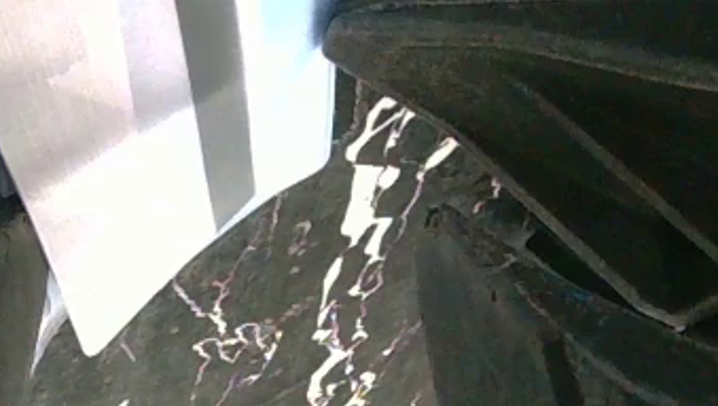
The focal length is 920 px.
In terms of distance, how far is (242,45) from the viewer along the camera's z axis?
0.152m

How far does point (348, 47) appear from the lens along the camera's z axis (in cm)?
16.4

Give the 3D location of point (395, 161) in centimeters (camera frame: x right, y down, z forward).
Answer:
(0.8, -1.1, 23.8)

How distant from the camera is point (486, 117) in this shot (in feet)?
0.542

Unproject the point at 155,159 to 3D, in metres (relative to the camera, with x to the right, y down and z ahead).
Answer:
(-0.034, -0.007, 0.151)

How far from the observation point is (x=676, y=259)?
0.550 ft

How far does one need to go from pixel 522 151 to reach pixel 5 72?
0.093 meters

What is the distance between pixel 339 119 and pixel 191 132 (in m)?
0.049

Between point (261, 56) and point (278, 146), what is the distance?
0.087 ft

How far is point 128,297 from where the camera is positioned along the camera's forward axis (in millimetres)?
167

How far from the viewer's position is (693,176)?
0.495 ft

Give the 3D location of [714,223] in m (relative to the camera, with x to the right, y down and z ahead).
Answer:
(0.054, 0.003, 0.150)

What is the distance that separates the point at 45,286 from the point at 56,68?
0.145ft

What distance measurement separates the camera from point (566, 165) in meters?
0.168

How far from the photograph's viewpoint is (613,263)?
16.8cm

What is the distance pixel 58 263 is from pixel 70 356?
5.9 cm

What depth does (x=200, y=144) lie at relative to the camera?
15.9 cm

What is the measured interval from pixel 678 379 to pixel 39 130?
0.088 metres
